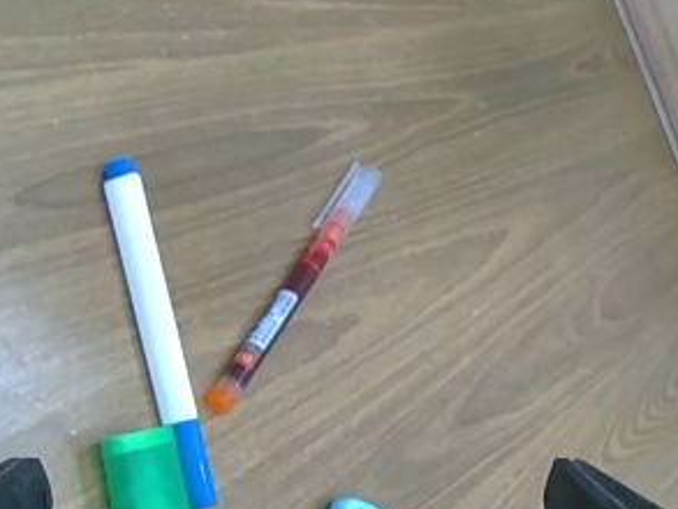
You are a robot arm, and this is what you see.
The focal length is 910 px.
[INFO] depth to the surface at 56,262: 30 cm
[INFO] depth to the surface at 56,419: 28 cm
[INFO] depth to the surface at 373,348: 39 cm
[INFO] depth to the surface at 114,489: 28 cm
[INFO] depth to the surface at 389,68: 46 cm
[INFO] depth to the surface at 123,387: 30 cm
